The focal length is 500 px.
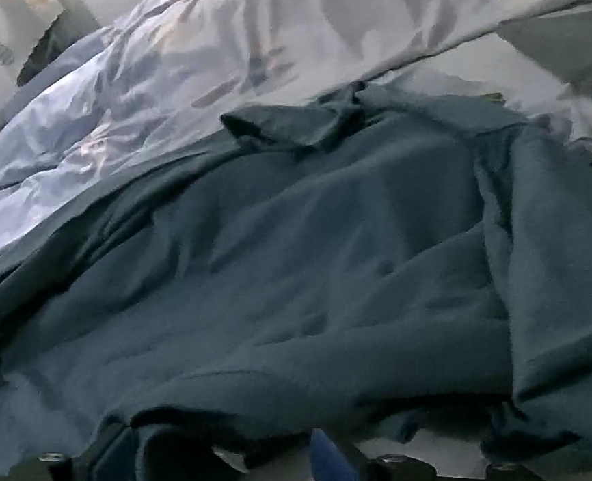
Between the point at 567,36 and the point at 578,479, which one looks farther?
the point at 567,36

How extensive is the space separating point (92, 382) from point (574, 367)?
1.017ft

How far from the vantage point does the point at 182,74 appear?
0.912 m

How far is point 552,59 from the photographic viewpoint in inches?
16.40

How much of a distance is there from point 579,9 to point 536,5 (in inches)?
2.56

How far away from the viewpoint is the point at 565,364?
13.1 centimetres

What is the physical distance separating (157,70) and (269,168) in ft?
2.191

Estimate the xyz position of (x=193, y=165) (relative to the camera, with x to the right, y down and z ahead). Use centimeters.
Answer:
(-8.2, -6.3, 41.2)

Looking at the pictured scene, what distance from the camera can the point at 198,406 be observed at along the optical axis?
0.163 meters

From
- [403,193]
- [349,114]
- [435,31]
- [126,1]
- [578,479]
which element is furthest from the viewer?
[126,1]

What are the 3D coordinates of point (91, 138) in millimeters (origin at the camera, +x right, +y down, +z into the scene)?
(-409, -220, 978)

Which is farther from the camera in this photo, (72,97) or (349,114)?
(72,97)

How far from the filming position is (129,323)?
0.373 metres

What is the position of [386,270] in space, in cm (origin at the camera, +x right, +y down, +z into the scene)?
(5.0, 1.6, 28.0)

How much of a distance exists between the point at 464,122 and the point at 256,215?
16.1cm

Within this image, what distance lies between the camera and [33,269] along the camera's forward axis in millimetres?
402

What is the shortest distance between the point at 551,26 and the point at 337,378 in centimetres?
46.1

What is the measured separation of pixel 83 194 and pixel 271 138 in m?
0.183

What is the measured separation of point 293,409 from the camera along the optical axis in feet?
0.583

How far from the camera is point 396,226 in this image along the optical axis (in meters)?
0.290

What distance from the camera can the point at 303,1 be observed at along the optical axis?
0.855 meters

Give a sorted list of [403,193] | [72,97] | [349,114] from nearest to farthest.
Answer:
[403,193] < [349,114] < [72,97]

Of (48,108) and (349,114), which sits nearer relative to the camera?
(349,114)
